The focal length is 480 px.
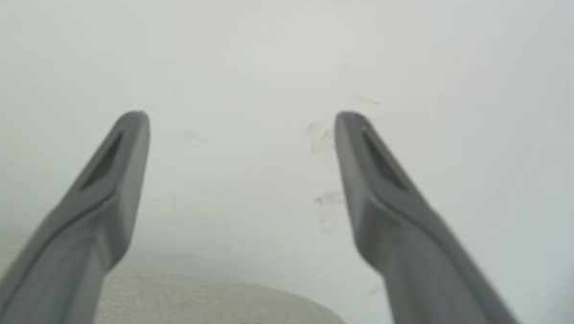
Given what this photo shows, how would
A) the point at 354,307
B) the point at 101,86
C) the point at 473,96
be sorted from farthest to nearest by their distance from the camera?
the point at 354,307, the point at 473,96, the point at 101,86

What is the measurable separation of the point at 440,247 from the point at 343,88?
0.51 meters

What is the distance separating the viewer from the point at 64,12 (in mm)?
477

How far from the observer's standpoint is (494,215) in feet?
2.33

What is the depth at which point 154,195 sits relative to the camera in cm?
59.6

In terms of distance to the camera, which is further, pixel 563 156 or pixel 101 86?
pixel 563 156

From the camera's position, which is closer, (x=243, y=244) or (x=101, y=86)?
(x=101, y=86)

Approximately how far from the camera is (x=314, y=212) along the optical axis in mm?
654

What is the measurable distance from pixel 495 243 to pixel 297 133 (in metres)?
0.35

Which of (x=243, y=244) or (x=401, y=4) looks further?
(x=243, y=244)

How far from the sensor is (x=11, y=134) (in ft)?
1.74

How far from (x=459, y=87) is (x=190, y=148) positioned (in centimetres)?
34.4

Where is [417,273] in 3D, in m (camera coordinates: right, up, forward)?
(0.019, -0.016, 0.076)

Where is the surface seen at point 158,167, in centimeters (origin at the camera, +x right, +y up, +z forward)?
(-16.1, -0.6, 58.1)

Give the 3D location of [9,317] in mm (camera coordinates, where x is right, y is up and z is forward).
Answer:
(-36, -20, 60)

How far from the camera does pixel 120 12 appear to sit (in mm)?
487

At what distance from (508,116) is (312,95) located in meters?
0.26

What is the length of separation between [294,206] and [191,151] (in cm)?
16.0

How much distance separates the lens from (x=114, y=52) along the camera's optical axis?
1.662 ft

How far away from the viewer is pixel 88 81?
51.7cm

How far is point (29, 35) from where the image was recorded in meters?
0.48

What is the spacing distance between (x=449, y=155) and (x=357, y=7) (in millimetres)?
241

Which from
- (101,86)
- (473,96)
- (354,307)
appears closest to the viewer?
(101,86)
